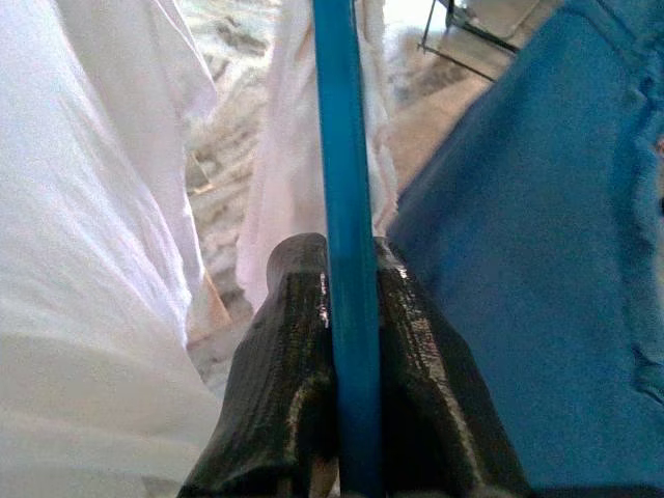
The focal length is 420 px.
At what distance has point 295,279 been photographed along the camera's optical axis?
2.82 inches

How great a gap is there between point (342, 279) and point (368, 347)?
10 mm

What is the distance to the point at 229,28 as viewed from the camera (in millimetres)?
1224

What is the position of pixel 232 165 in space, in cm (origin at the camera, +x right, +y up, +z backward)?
(-23.8, 18.9, -100.6)

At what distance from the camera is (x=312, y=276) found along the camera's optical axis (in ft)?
0.24

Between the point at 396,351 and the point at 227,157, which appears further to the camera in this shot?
the point at 227,157

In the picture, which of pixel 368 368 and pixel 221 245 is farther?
pixel 221 245

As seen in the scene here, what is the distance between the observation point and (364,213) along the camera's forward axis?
0.210 feet

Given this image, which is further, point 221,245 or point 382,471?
point 221,245

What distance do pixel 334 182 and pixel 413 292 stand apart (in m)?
0.02

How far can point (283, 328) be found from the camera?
0.204 feet

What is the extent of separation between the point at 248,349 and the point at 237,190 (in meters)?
0.95

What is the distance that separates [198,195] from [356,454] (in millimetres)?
969

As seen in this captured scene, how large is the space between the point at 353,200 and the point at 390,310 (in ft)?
0.06

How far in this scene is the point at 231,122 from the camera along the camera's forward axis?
41.86 inches

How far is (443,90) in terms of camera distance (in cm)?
113.0

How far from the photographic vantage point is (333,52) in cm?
6.8

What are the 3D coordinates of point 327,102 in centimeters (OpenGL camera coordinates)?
(-0.1, 2.3, -6.7)

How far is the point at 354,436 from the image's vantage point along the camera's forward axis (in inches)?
2.38

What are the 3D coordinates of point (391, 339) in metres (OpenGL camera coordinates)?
(0.009, -0.014, -0.061)
